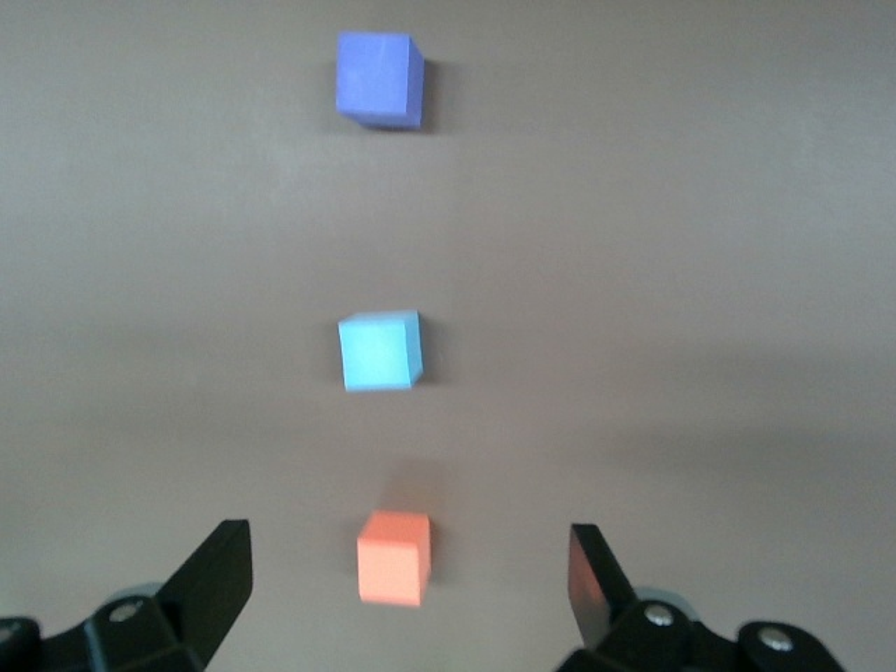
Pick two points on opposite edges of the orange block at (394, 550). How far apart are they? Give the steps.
True size ~ 9.0 cm
Endpoints: (394, 511), (394, 604)
Size in the image = 604 - 511 = 93 px
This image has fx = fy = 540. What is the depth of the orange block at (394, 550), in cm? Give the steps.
Depth = focal length * true size / size in the image = 540 * 9.0 / 93 = 52.3 cm
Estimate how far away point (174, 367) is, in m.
0.579
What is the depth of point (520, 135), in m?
0.488
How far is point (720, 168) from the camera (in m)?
0.472
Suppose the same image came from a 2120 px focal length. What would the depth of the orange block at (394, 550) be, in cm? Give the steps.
Depth = focal length * true size / size in the image = 2120 * 9.0 / 93 = 205.2 cm
